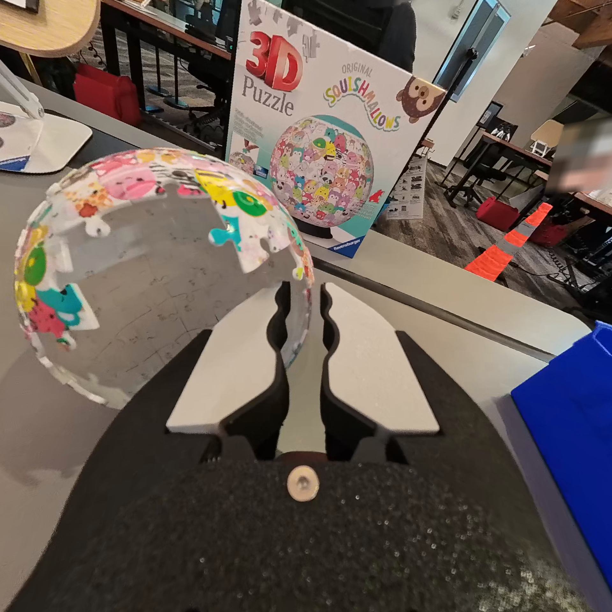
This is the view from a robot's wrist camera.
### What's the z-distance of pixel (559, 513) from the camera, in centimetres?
19.6

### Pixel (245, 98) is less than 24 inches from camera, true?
yep

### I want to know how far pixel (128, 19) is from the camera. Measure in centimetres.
169.8

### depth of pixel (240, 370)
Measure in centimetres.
7.7

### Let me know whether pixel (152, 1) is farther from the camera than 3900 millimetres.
nope

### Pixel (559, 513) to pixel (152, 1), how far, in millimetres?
3551

